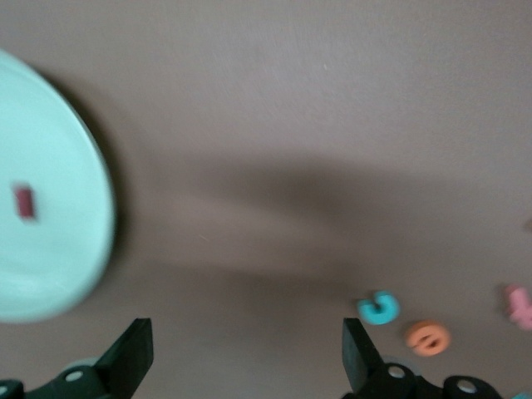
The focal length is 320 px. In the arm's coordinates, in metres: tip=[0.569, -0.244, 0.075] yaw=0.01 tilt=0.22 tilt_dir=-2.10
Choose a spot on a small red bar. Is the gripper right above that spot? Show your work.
Small red bar: pixel (24, 202)
Going straight down, the gripper lands at: (266, 256)
Offset right in the picture ≈ -0.185 m
Offset up in the picture ≈ 0.043 m
Picture right, in the arm's axes = (cos(yaw), sin(yaw)) = (cos(0.01), sin(0.01)) = (1.000, 0.010)
Picture up, in the arm's axes = (-sin(yaw), cos(yaw)) = (-0.010, 1.000)
Move = offset right × picture right + offset up × picture up = -0.185 × (1.000, 0.010) + 0.043 × (-0.010, 1.000) = (-0.185, 0.041) m
New position = tip + move = (0.569, -0.244) + (-0.185, 0.041) = (0.384, -0.203) m
Distance to move = √((-0.185)² + 0.041²) = 0.189 m
Lined up (within 0.02 m)? 0.189 ≥ 0.02, so no
